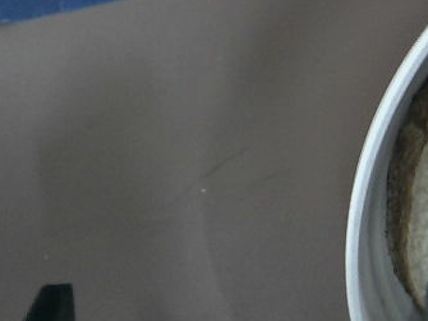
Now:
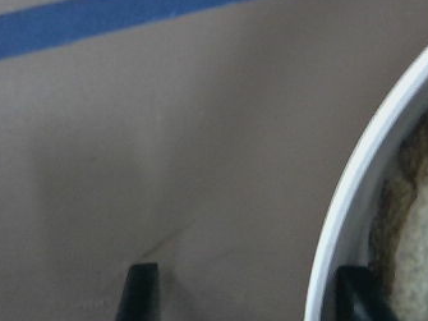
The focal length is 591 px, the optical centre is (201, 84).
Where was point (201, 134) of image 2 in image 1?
[254, 74]
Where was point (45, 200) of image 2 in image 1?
[123, 127]
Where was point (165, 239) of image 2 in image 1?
[221, 164]
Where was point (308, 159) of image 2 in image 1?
[343, 98]
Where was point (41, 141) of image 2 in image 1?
[122, 76]
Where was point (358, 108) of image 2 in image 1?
[386, 55]
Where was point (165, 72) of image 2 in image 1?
[226, 20]
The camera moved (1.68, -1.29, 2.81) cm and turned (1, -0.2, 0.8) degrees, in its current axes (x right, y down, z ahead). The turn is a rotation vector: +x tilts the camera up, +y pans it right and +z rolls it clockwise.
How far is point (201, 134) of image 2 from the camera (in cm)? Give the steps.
Match in image 1: (254, 74)
Lens distortion: small
Without the rotation = (254, 74) rotated by (-1, 0.2, -0.8) degrees = (256, 84)
Disparity in x = 256 − 201 = 55 px
Pixels from centre = 256 − 201 = 55 px
Depth = (focal length × move right − pixels from centre × move ahead) / disparity = (591 × 1.68 − 55 × 2.81) / 55 = (992.88 − 154.55) / 55 = 838.33 / 55 = 15.2 cm
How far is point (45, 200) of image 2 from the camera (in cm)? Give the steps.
Match in image 1: (123, 127)
Lens distortion: small
Without the rotation = (123, 127) rotated by (-1, 0.2, -0.8) degrees = (126, 138)
Disparity in x = 126 − 45 = 81 px
Pixels from centre = 126 − 201 = -75 px
Depth = (focal length × move right − pixels from centre × move ahead) / disparity = (591 × 1.68 − (-75) × 2.81) / 81 = (992.88 − (-210.75)) / 81 = 1203.63 / 81 = 14.9 cm
